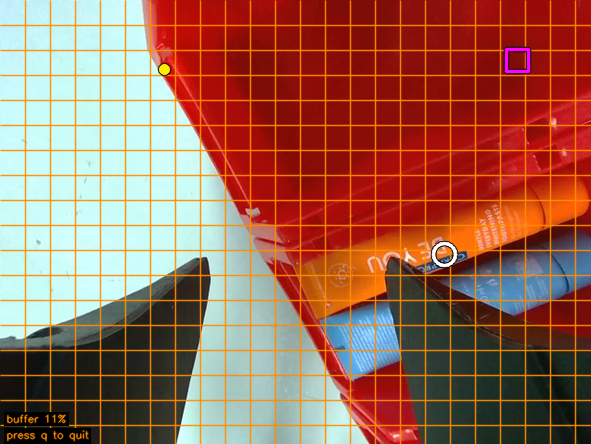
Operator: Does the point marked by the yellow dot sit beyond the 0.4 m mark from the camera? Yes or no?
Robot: No
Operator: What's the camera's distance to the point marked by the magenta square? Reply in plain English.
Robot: The camera is 0.175 m from the point marked by the magenta square.
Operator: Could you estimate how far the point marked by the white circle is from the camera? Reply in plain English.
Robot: Its depth is about 0.185 m.
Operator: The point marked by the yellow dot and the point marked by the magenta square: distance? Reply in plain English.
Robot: Estimated: 0.176 m.
